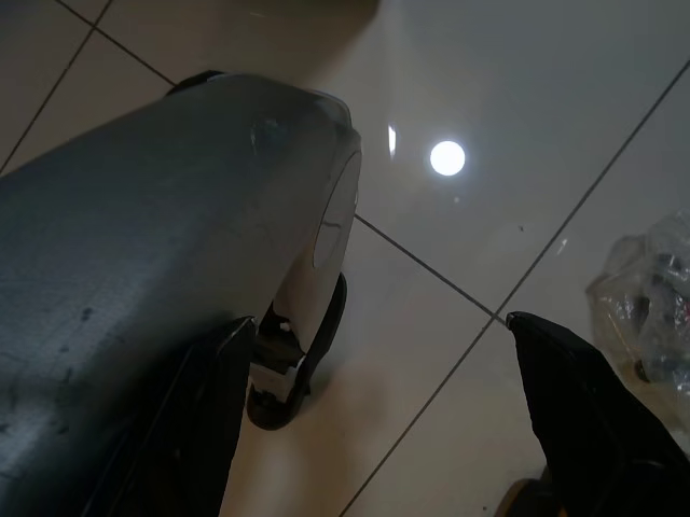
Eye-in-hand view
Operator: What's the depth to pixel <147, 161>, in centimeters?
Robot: 10.3 centimeters
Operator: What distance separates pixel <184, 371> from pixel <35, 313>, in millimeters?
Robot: 29 millimeters
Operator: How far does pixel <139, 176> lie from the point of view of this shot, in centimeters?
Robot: 10.0 centimeters
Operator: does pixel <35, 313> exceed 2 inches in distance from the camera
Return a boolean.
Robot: true
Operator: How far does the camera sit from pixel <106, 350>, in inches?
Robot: 2.9 inches
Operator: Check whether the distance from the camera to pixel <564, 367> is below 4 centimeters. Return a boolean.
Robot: false
